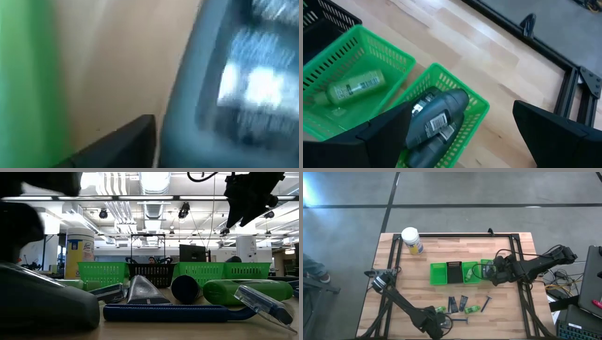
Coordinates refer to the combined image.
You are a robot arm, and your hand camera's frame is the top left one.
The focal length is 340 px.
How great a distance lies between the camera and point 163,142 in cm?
9.8

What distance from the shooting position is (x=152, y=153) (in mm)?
106

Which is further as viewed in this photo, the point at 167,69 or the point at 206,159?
the point at 167,69

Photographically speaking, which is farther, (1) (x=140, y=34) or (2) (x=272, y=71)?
(1) (x=140, y=34)

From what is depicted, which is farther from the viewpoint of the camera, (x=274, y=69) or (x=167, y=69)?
(x=167, y=69)

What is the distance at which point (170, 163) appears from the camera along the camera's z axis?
0.308ft

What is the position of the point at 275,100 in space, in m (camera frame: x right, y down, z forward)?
(0.034, 0.005, 0.085)

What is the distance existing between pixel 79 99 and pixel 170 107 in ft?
0.116

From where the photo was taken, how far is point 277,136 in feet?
0.278

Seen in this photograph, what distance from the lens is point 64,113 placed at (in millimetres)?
106

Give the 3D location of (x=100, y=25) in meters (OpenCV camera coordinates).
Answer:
(-0.016, -0.019, 0.115)

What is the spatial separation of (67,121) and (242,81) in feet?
0.180

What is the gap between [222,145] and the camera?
3.43 inches

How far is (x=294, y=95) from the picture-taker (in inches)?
3.33

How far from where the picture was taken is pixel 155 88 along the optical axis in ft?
0.382

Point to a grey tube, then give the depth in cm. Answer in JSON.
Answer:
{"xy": [261, 79], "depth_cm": 8.6}
